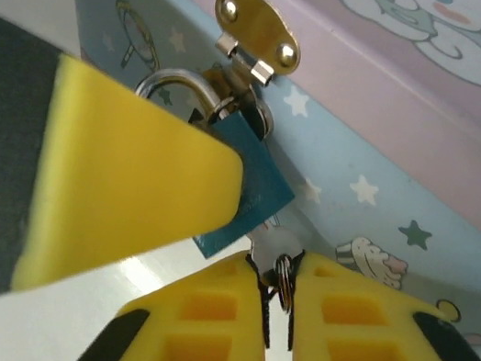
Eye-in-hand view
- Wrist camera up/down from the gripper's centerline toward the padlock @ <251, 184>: Up
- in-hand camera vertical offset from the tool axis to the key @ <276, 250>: Up: 0.4 in
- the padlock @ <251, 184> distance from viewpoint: 3.3 in
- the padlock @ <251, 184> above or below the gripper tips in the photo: Above
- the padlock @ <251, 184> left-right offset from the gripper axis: Left: 0.3 in
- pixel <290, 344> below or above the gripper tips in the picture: Below
